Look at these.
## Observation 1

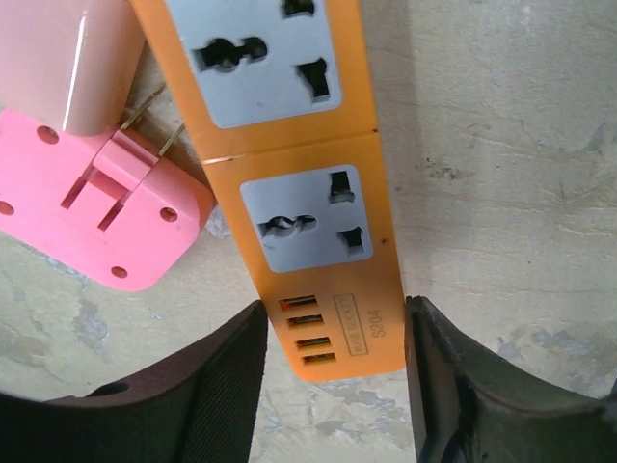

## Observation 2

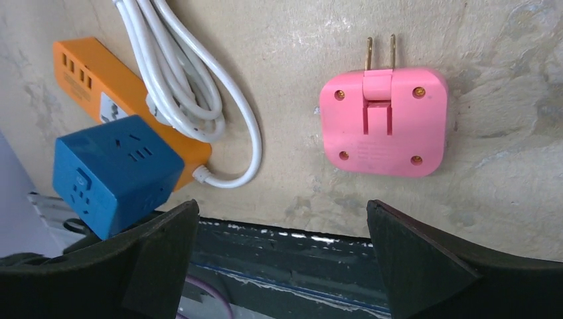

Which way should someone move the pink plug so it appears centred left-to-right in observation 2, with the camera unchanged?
left
